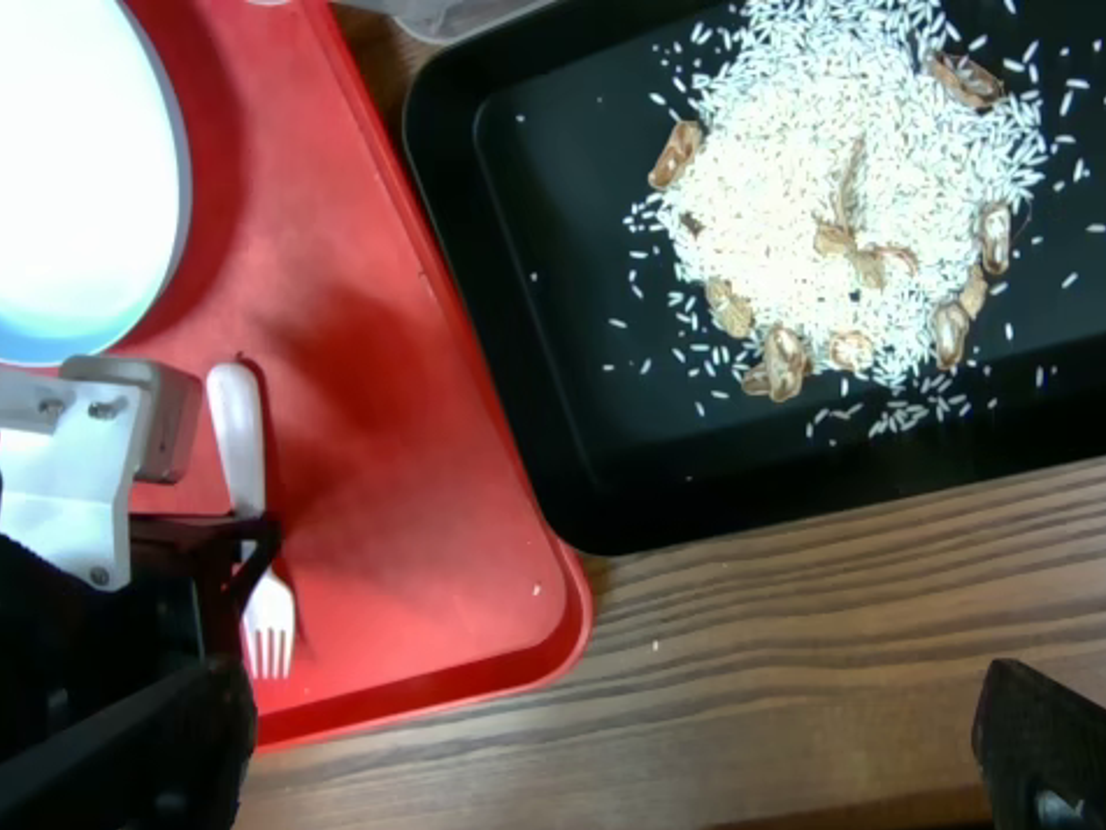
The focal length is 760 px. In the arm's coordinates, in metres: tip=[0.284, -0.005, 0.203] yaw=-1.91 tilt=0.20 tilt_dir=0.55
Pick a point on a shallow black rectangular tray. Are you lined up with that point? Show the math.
Shallow black rectangular tray: at (535, 126)
Spot straight below the gripper: (702, 349)
Gap right in the picture ≈ -0.065 m
Gap up in the picture ≈ 0.081 m
Picture right, in the arm's axes = (cos(yaw), sin(yaw)) = (cos(-1.91), sin(-1.91)) = (-0.333, -0.943)
Picture up, in the arm's axes = (-sin(yaw), cos(yaw)) = (0.943, -0.333)
Move = gap right × picture right + gap up × picture up = -0.065 × (-0.333, -0.943) + 0.081 × (0.943, -0.333) = (0.098, 0.034) m
Goal = tip + move = (0.284, -0.005) + (0.098, 0.034) = (0.382, 0.029) m
Length of the move = √(0.098² + 0.034²) = 0.104 m
Lined up (within 0.02 m)? 0.104 ≥ 0.02, so no
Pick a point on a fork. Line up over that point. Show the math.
Fork: at (235, 405)
Spot straight below the gripper: (702, 349)
Gap right in the picture ≈ -0.206 m
Gap up in the picture ≈ -0.033 m
Picture right, in the arm's axes = (cos(yaw), sin(yaw)) = (cos(-1.91), sin(-1.91)) = (-0.333, -0.943)
Picture up, in the arm's axes = (-sin(yaw), cos(yaw)) = (0.943, -0.333)
Move = gap right × picture right + gap up × picture up = -0.206 × (-0.333, -0.943) + (-0.033) × (0.943, -0.333) = (0.037, 0.205) m
Goal = tip + move = (0.284, -0.005) + (0.037, 0.205) = (0.321, 0.200) m
Length of the move = √(0.037² + 0.205²) = 0.208 m
Lined up to begin with (within 0.02 m)? 0.208 ≥ 0.02, so no
